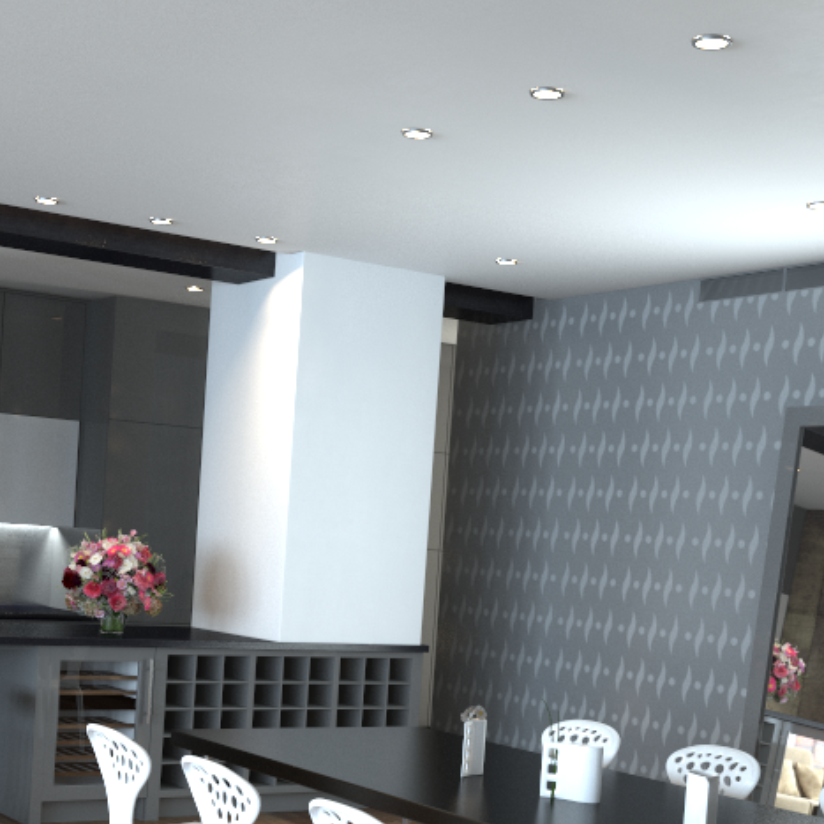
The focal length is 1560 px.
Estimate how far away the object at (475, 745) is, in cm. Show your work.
Edge pixels: (474, 705), (473, 775)
True span ≈ 24.0 cm
Span in the image = √((474 - 473)² + (775 - 705)²) = 70 px
Distance from the camera = focal length · true span / span in the image = 1560 · 24.0 / 70 = 534.9 cm
